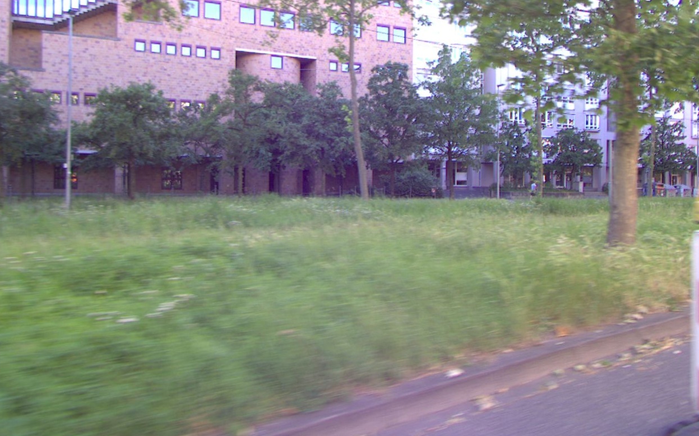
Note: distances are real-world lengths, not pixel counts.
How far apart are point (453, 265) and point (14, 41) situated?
158 ft

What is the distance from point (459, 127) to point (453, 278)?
112 ft

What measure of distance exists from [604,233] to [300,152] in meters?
24.3

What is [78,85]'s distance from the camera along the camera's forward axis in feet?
135

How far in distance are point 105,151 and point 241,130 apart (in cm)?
698

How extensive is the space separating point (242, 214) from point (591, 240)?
942 cm

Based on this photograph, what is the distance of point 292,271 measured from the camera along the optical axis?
18.4ft

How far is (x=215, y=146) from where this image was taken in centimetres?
4585

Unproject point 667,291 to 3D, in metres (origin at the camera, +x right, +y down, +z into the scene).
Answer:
(3.58, 0.80, 6.40)

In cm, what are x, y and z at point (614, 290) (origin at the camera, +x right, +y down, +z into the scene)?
(283, 74, 603)

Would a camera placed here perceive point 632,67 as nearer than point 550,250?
No

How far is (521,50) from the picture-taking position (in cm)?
736

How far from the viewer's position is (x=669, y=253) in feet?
24.2

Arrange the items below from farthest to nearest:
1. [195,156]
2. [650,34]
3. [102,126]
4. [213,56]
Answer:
[213,56], [195,156], [102,126], [650,34]

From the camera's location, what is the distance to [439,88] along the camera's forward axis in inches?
1560

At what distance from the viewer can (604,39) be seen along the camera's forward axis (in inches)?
252

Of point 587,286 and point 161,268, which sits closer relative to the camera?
point 161,268

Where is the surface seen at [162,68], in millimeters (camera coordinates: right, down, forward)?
(-15210, -11654, 43683)

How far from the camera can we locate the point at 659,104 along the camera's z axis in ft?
26.8

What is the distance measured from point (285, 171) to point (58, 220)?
3635cm

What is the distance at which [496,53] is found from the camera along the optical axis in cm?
764

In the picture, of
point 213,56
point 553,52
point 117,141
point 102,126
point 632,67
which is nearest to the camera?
point 632,67

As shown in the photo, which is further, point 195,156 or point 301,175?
point 301,175
